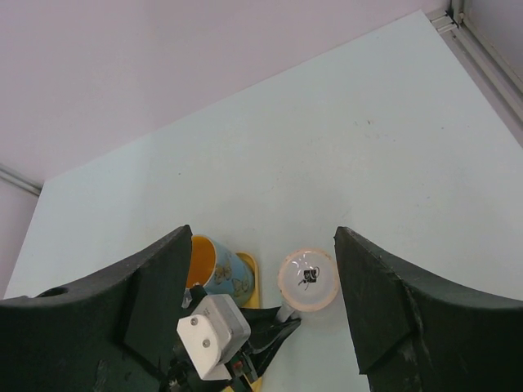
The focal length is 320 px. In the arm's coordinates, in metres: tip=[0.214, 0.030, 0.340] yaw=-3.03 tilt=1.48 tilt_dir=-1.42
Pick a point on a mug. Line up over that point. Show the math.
Mug: pixel (216, 269)
Spot straight below the gripper: (378, 341)
Gap right in the image ≈ -0.169 m
Gap up in the image ≈ 0.083 m
Image right, in the arm's axes = (cos(yaw), sin(yaw)) = (cos(-3.03), sin(-3.03)) = (-0.994, -0.111)
Image up, in the arm's axes = (-sin(yaw), cos(yaw)) = (0.111, -0.994)
Move = gap right · image right + gap up · image up = -0.169 · (-0.994, -0.111) + 0.083 · (0.111, -0.994) = (0.177, -0.064) m
Goal = tip + move = (0.214, 0.030) + (0.177, -0.064) = (0.391, -0.034) m
Length of the move = √(0.177² + (-0.064)²) = 0.188 m
Lined up already (within 0.02 m)? 0.188 ≥ 0.02, so no
